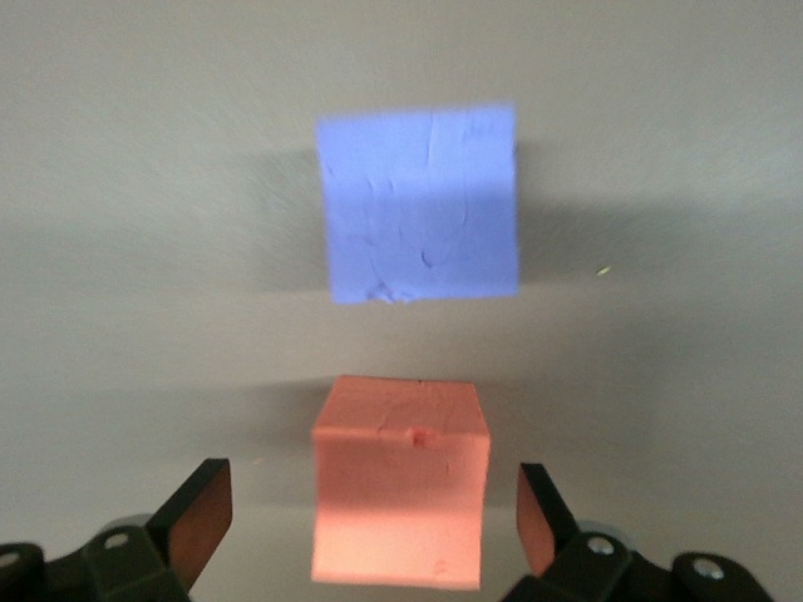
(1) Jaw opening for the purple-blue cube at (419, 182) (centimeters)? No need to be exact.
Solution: 6 cm
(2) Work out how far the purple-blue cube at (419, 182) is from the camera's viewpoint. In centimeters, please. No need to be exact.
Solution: 16 cm
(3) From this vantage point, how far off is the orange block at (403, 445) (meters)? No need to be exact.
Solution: 0.17 m
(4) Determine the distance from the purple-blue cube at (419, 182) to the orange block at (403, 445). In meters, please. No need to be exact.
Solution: 0.09 m
